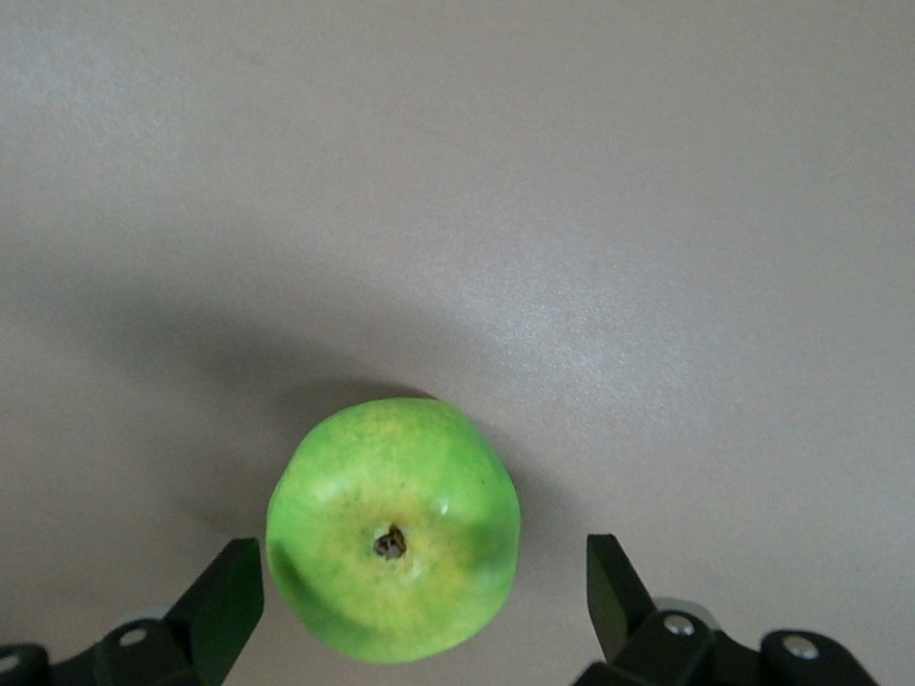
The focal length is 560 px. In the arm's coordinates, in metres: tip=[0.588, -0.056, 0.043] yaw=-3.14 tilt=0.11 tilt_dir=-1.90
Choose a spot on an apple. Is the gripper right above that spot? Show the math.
Apple: pixel (393, 532)
Spot straight below the gripper: (424, 546)
Offset right in the picture: about -0.008 m
Offset up in the picture: about 0.012 m
Picture right, in the arm's axes = (cos(yaw), sin(yaw)) = (cos(-3.14), sin(-3.14)) = (-1.000, -0.002)
Picture up, in the arm's axes = (-sin(yaw), cos(yaw)) = (0.002, -1.000)
Move = offset right * picture right + offset up * picture up = -0.008 * (-1.000, -0.002) + 0.012 * (0.002, -1.000) = (0.008, -0.012) m
Goal = tip + move = (0.588, -0.056) + (0.008, -0.012) = (0.596, -0.068) m
Length of the move = sqrt(0.008^2 + (-0.012)^2) = 0.014 m
Lined up (within 0.02 m)? 0.014 < 0.02, so yes
